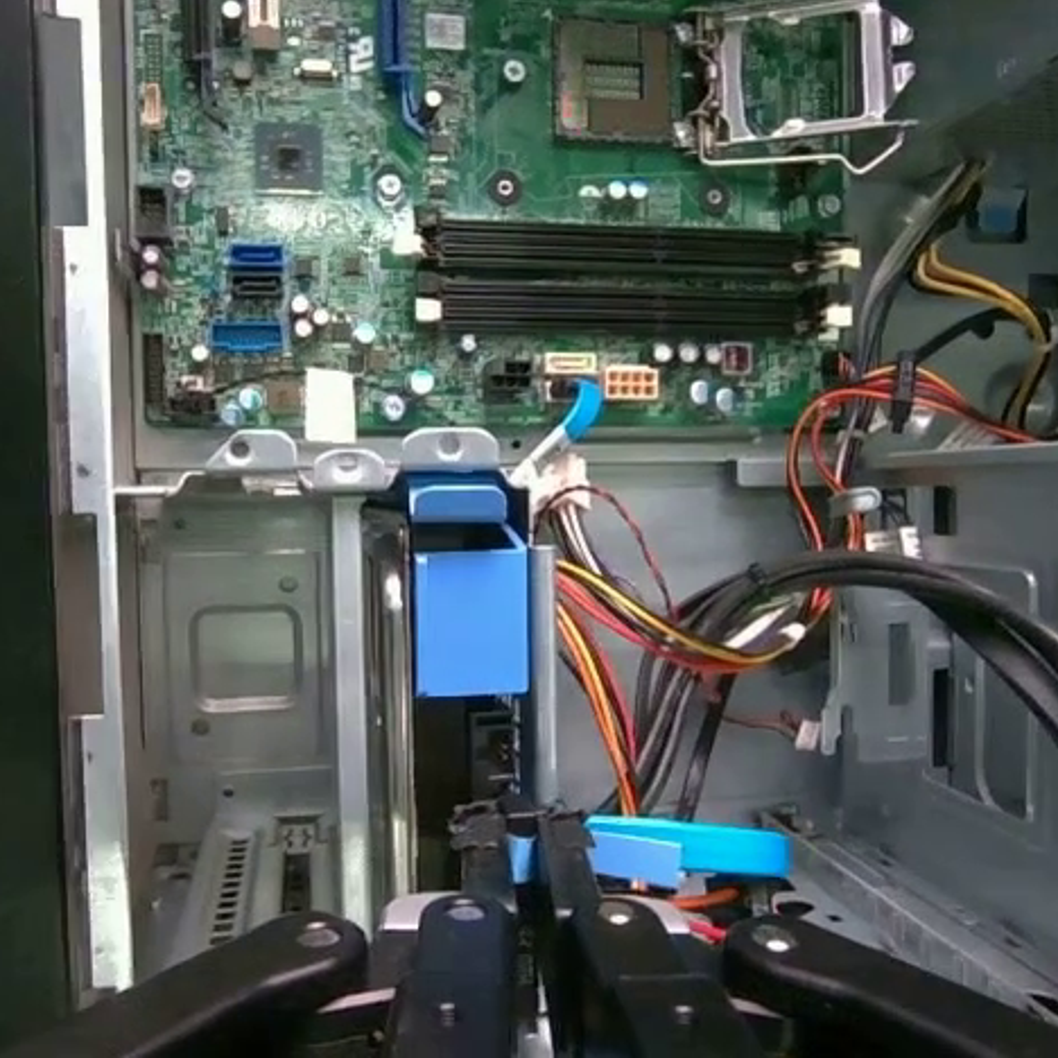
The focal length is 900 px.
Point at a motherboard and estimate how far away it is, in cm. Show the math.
Pixel: (417, 186)
Opposite edges: (134, 204), (842, 204)
Span in the image = 842 - 134 = 708 px
Actual span ≈ 24.3 cm
Depth = focal length * actual span / span in the image = 900 * 24.3 / 708 = 30.9 cm
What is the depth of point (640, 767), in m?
0.260
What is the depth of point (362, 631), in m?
0.164
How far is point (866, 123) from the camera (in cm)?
29.7
